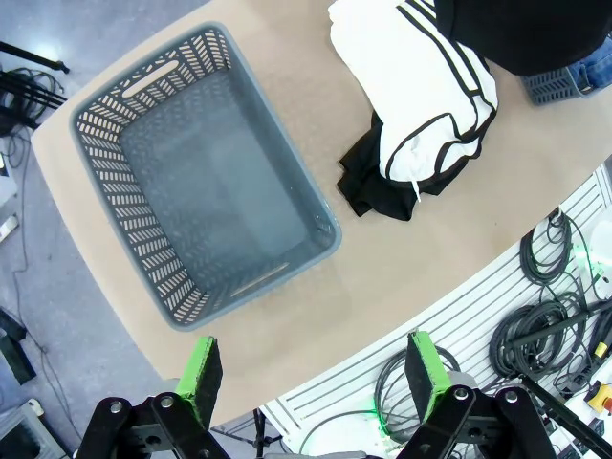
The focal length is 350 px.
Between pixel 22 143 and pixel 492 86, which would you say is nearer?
pixel 492 86

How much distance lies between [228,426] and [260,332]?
1142 millimetres

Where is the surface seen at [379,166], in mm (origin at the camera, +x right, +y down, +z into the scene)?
(105, -90, 466)

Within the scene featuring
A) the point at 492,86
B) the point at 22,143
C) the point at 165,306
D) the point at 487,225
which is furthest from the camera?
the point at 22,143

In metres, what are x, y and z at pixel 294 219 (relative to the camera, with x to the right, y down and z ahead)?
(-0.013, -0.018, 0.484)

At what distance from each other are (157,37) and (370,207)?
423 mm

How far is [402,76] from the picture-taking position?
431mm

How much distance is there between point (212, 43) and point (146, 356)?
1.552 feet

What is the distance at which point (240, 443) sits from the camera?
1366 millimetres

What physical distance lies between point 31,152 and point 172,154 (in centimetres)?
137.6

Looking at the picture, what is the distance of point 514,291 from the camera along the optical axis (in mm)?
676

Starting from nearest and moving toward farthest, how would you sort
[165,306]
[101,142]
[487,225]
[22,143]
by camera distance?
[165,306]
[101,142]
[487,225]
[22,143]

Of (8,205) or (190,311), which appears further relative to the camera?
(8,205)

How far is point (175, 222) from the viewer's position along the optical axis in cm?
47.6

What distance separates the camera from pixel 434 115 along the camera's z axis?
1.372ft

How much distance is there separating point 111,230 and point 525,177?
2.236 feet

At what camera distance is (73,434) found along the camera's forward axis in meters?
1.373

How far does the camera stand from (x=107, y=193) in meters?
0.366

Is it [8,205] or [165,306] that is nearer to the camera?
[165,306]

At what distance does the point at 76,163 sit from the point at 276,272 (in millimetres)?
370

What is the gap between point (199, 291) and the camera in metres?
0.486

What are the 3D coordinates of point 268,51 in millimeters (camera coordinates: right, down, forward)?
(-52, -268, 465)

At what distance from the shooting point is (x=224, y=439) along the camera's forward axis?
4.456 feet
